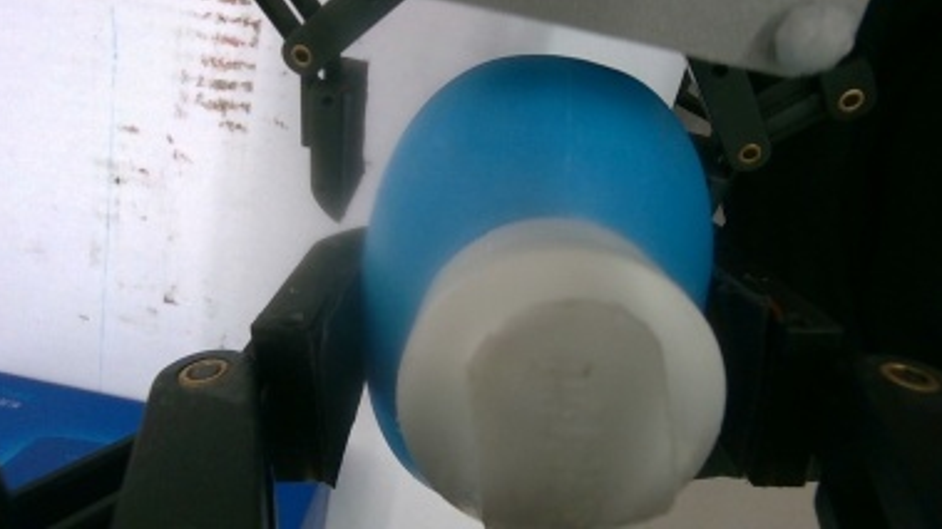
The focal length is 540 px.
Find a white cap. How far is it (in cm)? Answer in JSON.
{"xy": [562, 373], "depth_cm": 5.0}
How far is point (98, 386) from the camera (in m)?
0.35
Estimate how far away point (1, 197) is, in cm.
31.6
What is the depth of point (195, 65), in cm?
29.2
